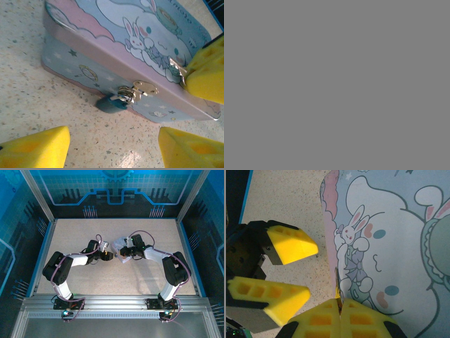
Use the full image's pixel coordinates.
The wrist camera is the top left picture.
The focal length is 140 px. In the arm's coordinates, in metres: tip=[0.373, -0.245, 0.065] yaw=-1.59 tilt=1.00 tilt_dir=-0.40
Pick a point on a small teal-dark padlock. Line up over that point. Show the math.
Small teal-dark padlock: at (109, 103)
Where the gripper would land: (87, 136)
Error right in the image ≈ 0.011 m
Error up in the image ≈ 0.030 m
Image right, in the arm's axes = (cos(yaw), sin(yaw)) = (cos(-1.59), sin(-1.59)) = (-0.019, -1.000)
Image up, in the arm's axes = (-sin(yaw), cos(yaw)) = (1.000, -0.019)
Move = error right × image right + error up × image up = 0.011 × (-0.019, -1.000) + 0.030 × (1.000, -0.019) = (0.030, -0.012) m
Target = tip + move = (0.373, -0.245) + (0.030, -0.012) = (0.403, -0.257) m
Length of the move = √(0.030² + (-0.012)²) = 0.032 m
Lined up before the move (within 0.02 m)? 0.032 ≥ 0.02, so no
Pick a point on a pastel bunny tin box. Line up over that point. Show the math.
Pastel bunny tin box: at (105, 42)
Where the gripper would land: (87, 136)
Error right in the image ≈ -0.021 m (measured in the arm's xy plane; from this camera angle, the point appears right of the landing spot)
Error up in the image ≈ 0.053 m
Image right, in the arm's axes = (cos(yaw), sin(yaw)) = (cos(-1.59), sin(-1.59)) = (-0.019, -1.000)
Image up, in the arm's axes = (-sin(yaw), cos(yaw)) = (1.000, -0.019)
Move = error right × image right + error up × image up = -0.021 × (-0.019, -1.000) + 0.053 × (1.000, -0.019) = (0.053, 0.020) m
Target = tip + move = (0.373, -0.245) + (0.053, 0.020) = (0.426, -0.225) m
Length of the move = √(0.053² + 0.020²) = 0.057 m
Lined up before the move (within 0.02 m)? 0.057 ≥ 0.02, so no
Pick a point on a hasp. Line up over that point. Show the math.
Hasp: at (144, 88)
Where the gripper would land: (87, 136)
Error right in the image ≈ 0.020 m
Error up in the image ≈ 0.033 m
Image right, in the arm's axes = (cos(yaw), sin(yaw)) = (cos(-1.59), sin(-1.59)) = (-0.019, -1.000)
Image up, in the arm's axes = (-sin(yaw), cos(yaw)) = (1.000, -0.019)
Move = error right × image right + error up × image up = 0.020 × (-0.019, -1.000) + 0.033 × (1.000, -0.019) = (0.033, -0.021) m
Target = tip + move = (0.373, -0.245) + (0.033, -0.021) = (0.406, -0.266) m
Length of the move = √(0.033² + (-0.021)²) = 0.039 m
Lined up before the move (within 0.02 m)? 0.039 ≥ 0.02, so no
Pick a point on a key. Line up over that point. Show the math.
Key: at (176, 66)
Where the gripper would land: (87, 136)
Error right in the image ≈ 0.043 m
Error up in the image ≈ 0.052 m
Image right, in the arm's axes = (cos(yaw), sin(yaw)) = (cos(-1.59), sin(-1.59)) = (-0.019, -1.000)
Image up, in the arm's axes = (-sin(yaw), cos(yaw)) = (1.000, -0.019)
Move = error right × image right + error up × image up = 0.043 × (-0.019, -1.000) + 0.052 × (1.000, -0.019) = (0.051, -0.044) m
Target = tip + move = (0.373, -0.245) + (0.051, -0.044) = (0.424, -0.289) m
Length of the move = √(0.051² + (-0.044)²) = 0.067 m
Lined up before the move (within 0.02 m)? 0.067 ≥ 0.02, so no
